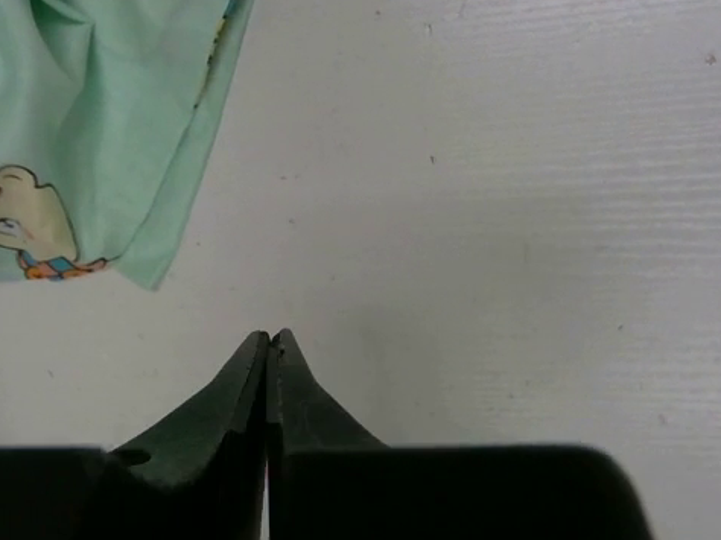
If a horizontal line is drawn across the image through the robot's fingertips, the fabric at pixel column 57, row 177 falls above it.
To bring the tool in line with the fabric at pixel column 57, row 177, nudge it left.
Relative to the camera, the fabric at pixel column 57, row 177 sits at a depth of 26 centimetres.
